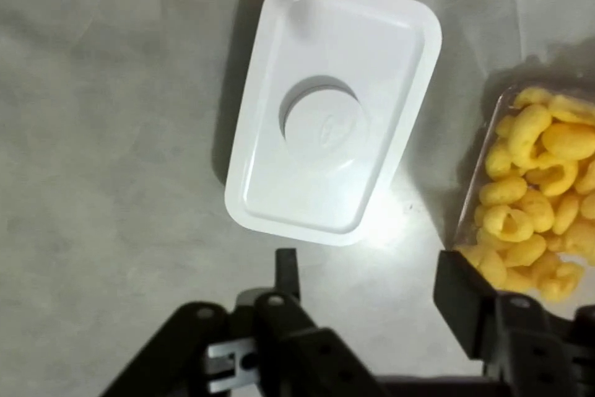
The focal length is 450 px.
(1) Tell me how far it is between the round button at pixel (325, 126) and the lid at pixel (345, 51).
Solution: 49 mm
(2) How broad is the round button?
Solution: 57 mm
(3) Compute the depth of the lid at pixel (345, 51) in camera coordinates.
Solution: 288 mm
